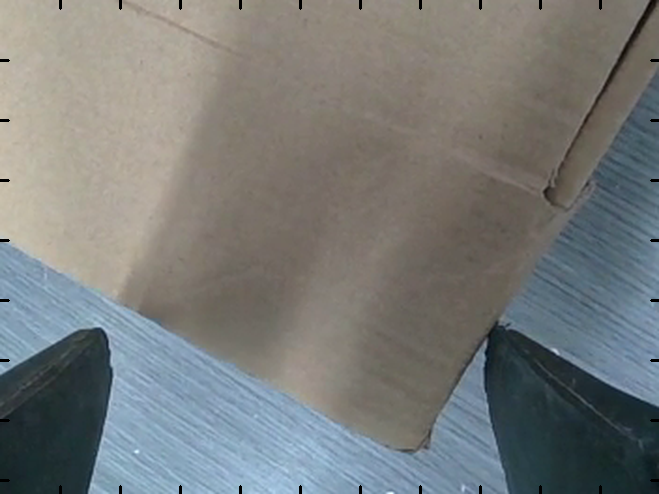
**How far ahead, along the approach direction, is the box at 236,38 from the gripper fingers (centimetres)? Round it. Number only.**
3

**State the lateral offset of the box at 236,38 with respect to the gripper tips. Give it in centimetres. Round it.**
left: 1

